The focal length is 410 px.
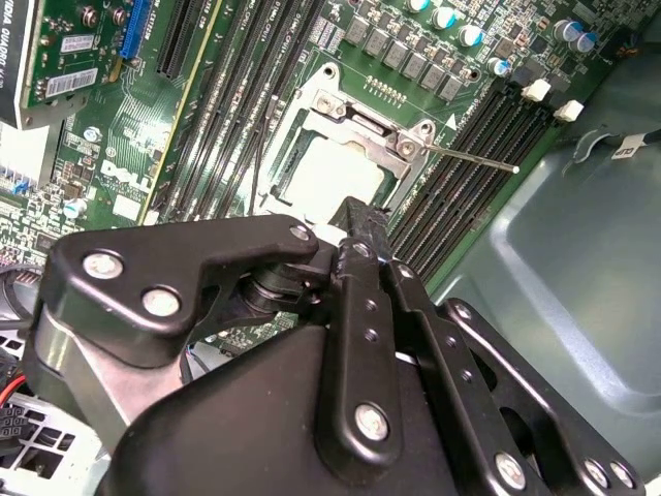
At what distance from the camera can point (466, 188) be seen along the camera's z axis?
220 mm

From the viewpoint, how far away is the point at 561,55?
7.54 inches

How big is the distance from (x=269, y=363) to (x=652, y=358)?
128mm

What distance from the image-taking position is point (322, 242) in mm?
130

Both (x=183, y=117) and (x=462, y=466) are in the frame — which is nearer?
(x=462, y=466)

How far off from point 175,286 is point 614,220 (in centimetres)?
17.2

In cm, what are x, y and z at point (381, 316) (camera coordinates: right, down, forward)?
(1.2, 1.6, 9.3)

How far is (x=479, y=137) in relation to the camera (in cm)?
20.8

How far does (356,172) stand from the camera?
0.211 meters

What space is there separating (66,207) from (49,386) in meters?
0.175

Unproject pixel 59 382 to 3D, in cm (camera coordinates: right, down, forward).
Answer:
(-4.9, 2.5, 7.3)

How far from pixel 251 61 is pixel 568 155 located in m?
0.164

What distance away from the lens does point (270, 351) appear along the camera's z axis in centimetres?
7.7

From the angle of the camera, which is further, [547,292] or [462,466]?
[547,292]

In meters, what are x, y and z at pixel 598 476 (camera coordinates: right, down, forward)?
(0.053, 0.045, 0.079)

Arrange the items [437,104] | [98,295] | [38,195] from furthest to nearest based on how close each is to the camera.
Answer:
[38,195]
[437,104]
[98,295]

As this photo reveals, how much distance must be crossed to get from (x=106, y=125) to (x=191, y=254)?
0.162m

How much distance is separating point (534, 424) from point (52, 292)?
103 millimetres

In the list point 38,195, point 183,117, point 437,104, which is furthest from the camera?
point 38,195

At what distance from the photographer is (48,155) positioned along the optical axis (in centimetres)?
20.4

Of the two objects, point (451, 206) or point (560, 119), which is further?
point (451, 206)

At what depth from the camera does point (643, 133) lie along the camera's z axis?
165 mm

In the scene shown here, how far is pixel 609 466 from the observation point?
0.084 metres
